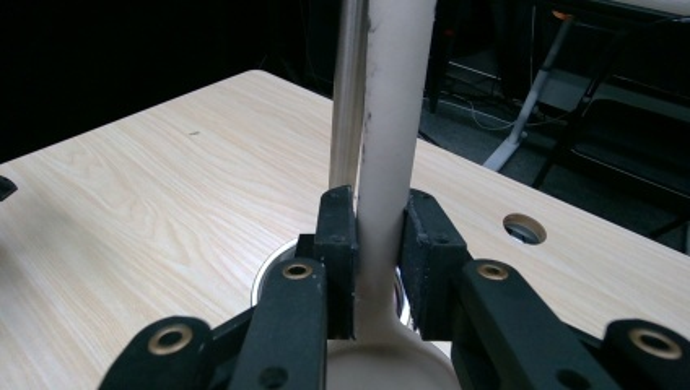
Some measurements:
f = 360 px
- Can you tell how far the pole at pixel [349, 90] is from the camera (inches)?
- approximately 7.7 in
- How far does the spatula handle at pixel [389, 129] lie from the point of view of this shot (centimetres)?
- approximately 8.3 cm
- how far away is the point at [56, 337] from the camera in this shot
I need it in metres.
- approximately 0.287 m
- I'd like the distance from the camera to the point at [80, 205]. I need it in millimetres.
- approximately 395 mm
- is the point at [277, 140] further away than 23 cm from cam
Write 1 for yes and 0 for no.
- 1
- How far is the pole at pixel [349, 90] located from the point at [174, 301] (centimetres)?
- approximately 25.0 cm
